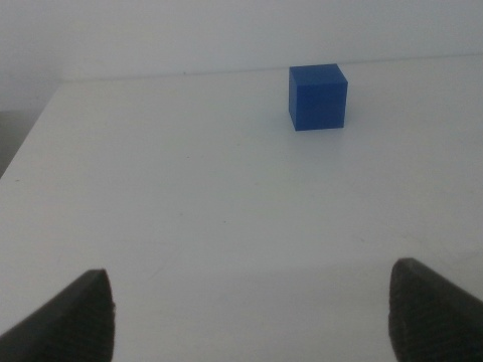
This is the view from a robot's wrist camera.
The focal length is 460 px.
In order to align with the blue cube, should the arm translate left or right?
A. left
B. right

B.

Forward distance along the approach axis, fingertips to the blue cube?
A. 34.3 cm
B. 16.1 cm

A.

